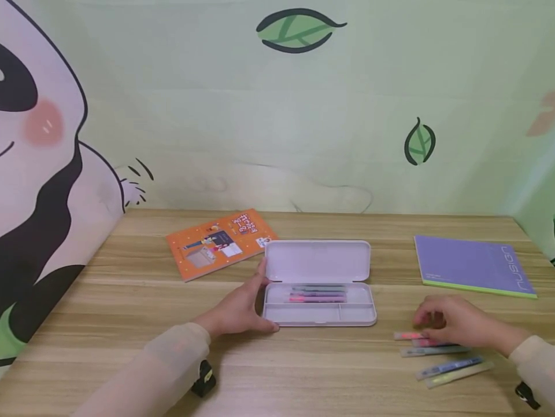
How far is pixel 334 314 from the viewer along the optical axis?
1.772ft

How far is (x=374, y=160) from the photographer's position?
0.649 metres

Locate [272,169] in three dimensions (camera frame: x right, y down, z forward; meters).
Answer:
(-0.011, -0.099, 0.695)

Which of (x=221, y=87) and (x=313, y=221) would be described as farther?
(x=313, y=221)

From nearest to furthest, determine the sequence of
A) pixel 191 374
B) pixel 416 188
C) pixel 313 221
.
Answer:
1. pixel 191 374
2. pixel 416 188
3. pixel 313 221

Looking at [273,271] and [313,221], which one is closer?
[273,271]

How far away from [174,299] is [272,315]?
0.198 metres

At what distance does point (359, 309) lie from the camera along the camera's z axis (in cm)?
54.6

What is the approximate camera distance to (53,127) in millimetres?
550

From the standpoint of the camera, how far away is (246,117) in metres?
0.606

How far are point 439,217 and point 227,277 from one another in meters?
0.557

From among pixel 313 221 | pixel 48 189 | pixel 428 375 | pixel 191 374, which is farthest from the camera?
pixel 313 221

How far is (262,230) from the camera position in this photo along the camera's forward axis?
72.0 cm

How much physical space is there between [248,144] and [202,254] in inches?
11.08

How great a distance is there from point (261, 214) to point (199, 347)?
423mm

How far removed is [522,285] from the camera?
1.872 feet

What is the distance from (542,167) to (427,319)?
459 mm

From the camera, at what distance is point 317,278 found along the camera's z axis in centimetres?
58.6

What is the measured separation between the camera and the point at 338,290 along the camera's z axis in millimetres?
577

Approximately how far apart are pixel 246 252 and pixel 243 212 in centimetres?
15.5

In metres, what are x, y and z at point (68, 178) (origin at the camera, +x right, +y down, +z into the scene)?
(-0.407, -0.065, 0.610)

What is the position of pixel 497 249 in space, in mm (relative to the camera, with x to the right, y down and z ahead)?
(496, 102, 648)
